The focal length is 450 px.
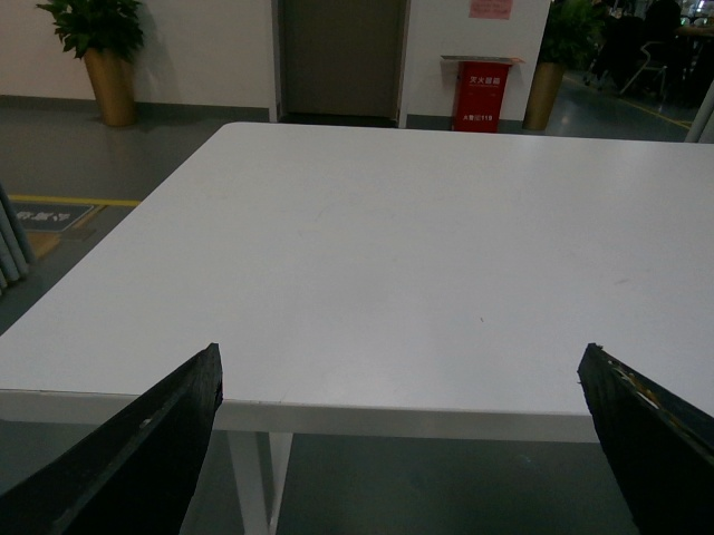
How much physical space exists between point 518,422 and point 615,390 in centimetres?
18.6

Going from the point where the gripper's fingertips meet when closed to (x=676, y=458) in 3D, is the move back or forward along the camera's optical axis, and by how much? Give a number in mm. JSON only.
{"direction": "back", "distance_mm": 28}

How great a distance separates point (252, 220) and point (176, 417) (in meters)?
0.392

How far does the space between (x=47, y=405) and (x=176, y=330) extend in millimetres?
83

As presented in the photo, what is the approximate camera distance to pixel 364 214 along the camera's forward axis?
1.577 ft

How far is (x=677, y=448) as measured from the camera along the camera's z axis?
74mm

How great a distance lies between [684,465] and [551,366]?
9.06 inches

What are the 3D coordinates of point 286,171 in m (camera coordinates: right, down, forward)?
(-0.094, -0.137, 0.593)

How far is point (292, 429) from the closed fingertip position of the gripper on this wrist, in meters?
0.182

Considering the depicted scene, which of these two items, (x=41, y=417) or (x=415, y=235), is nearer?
(x=41, y=417)

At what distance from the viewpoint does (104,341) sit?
11.53 inches

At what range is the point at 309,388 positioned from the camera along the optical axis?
263mm

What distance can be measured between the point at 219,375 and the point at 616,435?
0.281 ft

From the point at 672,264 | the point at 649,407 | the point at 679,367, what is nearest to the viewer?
the point at 649,407

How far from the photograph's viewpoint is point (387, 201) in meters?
0.514

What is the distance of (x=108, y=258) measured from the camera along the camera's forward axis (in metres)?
0.382

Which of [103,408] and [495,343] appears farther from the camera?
[495,343]

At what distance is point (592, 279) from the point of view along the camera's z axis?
15.23 inches

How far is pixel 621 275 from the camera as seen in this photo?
39.3 centimetres

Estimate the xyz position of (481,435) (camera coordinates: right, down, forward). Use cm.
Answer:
(7.4, 9.5, 26.3)

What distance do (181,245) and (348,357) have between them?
8.33 inches

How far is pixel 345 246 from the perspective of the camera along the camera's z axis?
0.417 metres

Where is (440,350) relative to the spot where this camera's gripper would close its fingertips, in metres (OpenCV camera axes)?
(0.047, 0.030, 0.195)

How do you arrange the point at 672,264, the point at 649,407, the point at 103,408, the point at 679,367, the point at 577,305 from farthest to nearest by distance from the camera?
the point at 672,264 → the point at 577,305 → the point at 679,367 → the point at 103,408 → the point at 649,407

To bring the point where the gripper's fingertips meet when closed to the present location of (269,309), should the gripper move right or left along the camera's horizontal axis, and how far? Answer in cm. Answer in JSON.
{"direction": "left", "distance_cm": 7.3}

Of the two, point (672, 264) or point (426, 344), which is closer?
point (426, 344)

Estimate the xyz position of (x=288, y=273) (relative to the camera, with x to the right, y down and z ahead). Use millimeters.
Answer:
(-57, 0, 372)
